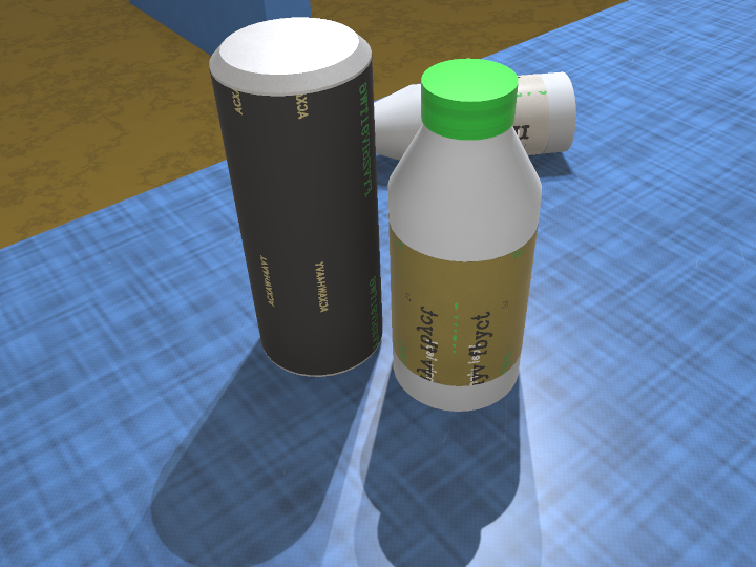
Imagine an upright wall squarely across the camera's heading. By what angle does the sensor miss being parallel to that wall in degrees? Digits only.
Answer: 41
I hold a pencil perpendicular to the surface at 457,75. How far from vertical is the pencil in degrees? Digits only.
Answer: 0
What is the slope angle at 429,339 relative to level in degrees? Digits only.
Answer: 90
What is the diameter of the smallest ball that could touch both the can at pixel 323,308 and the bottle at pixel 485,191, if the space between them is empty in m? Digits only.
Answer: 0.006
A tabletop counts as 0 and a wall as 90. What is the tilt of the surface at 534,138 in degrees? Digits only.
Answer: 84
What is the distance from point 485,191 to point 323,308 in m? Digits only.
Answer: 0.081
